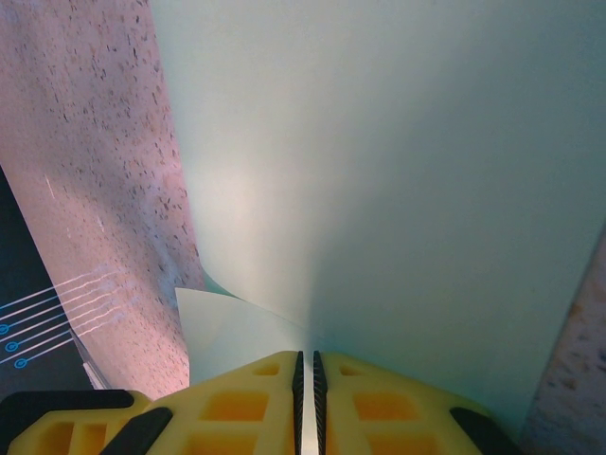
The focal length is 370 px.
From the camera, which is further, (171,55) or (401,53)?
(171,55)

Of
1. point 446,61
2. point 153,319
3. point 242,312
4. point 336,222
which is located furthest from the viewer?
point 153,319

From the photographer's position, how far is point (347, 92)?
6.1 centimetres

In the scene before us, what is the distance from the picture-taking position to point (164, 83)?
10.3cm

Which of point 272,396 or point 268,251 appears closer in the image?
point 272,396

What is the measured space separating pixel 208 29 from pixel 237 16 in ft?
0.04

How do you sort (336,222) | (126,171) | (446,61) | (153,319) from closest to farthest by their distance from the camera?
(446,61), (336,222), (126,171), (153,319)

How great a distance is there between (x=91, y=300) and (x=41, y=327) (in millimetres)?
421

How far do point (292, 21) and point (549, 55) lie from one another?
4.1cm

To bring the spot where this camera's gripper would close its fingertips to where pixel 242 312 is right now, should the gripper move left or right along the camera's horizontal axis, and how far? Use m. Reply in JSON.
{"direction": "left", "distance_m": 0.021}

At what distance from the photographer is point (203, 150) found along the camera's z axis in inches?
3.94

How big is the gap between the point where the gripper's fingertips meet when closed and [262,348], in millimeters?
26

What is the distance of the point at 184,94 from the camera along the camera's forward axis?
98 millimetres

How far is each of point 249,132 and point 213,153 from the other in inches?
0.70

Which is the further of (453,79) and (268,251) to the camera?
(268,251)

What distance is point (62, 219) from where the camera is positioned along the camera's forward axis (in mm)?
312

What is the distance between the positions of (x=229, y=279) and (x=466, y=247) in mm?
78

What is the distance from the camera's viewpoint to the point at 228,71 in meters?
0.08

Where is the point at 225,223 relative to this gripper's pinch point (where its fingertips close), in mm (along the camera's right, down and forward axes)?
(-24, -37, 12)

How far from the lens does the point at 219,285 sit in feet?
0.41

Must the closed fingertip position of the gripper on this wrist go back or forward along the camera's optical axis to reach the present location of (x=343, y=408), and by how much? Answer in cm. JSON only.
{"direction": "back", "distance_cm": 3.0}

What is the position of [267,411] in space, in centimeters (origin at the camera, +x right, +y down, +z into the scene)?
(-0.6, 3.0, 6.2)

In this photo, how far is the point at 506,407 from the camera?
6.0 cm

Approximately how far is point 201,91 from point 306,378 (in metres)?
0.08

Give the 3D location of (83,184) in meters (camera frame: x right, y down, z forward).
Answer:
(-0.127, -0.027, 0.212)

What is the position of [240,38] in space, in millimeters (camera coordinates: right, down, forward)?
(-13, -39, 75)

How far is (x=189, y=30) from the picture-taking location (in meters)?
0.09
